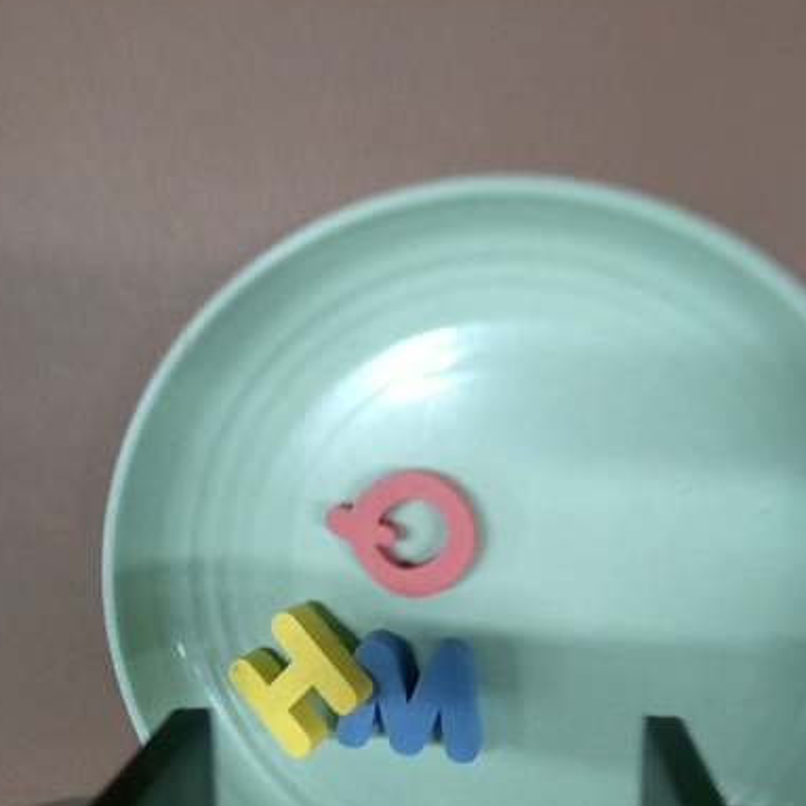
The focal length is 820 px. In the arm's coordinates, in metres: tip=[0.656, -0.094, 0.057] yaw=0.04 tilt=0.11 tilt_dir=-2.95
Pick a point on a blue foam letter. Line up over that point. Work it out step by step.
Blue foam letter: at (442, 697)
Spot straight below the gripper: (461, 671)
Offset right in the picture ≈ -0.005 m
Offset up in the picture ≈ -0.007 m
Picture right, in the arm's axes = (cos(yaw), sin(yaw)) = (cos(0.04), sin(0.04)) = (0.999, 0.040)
Picture up, in the arm's axes = (-sin(yaw), cos(yaw)) = (-0.040, 0.999)
Move = offset right · picture right + offset up · picture up = -0.005 · (0.999, 0.040) + (-0.007) · (-0.040, 0.999) = (-0.005, -0.007) m
Goal = tip + move = (0.656, -0.094) + (-0.005, -0.007) = (0.651, -0.101) m
Length of the move = √((-0.005)² + (-0.007)²) = 0.009 m
Already lined up (within 0.02 m)? 0.009 < 0.02, so yes
